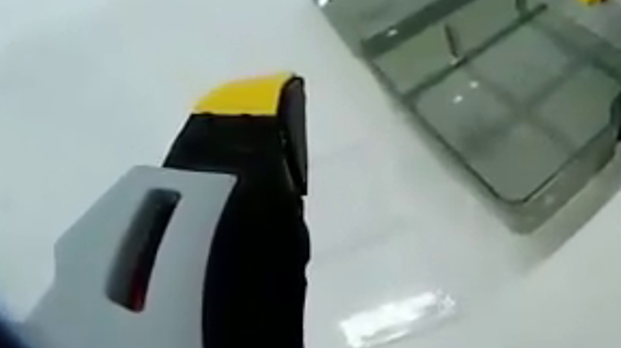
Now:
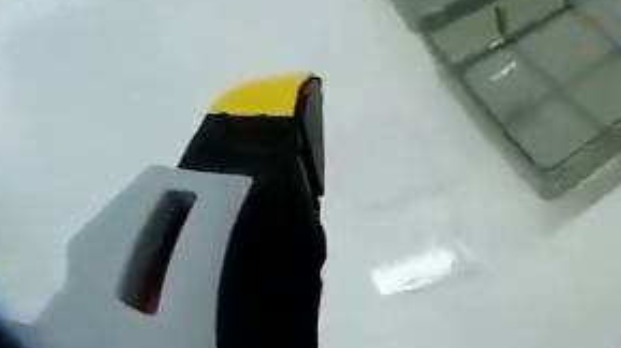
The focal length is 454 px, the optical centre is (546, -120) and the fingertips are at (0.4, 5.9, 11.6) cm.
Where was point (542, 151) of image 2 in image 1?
[509, 182]
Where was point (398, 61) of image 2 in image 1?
[345, 90]
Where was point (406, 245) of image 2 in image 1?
[373, 293]
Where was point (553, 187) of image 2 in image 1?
[526, 220]
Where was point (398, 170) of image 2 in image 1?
[355, 212]
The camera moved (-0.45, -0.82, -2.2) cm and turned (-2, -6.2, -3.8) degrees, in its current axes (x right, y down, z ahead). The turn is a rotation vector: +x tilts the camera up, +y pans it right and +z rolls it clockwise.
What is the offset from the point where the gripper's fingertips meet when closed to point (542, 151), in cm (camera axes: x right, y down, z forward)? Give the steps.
Same point in image 1: (509, 182)
Lens distortion: too large to triangulate
Estimated depth: about 20.7 cm
Right of the camera: about -0.2 cm
Down from the camera: about 14.2 cm
From the fingertips = (right, down, depth) - fingertips = (-0.2, 14.2, 20.7) - (0.4, 5.9, 11.6) = (-0.6, 8.3, 9.1) cm
Would the fingertips close on that exact spot? no
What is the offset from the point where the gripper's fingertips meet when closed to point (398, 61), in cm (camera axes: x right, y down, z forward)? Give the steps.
Same point in image 1: (345, 90)
Lens distortion: too large to triangulate
Estimated depth: about 26.1 cm
Right of the camera: about -9.4 cm
Down from the camera: about 11.5 cm
From the fingertips = (right, down, depth) - fingertips = (-9.4, 11.5, 26.1) - (0.4, 5.9, 11.6) = (-9.8, 5.6, 14.5) cm
Would the fingertips close on that exact spot? no
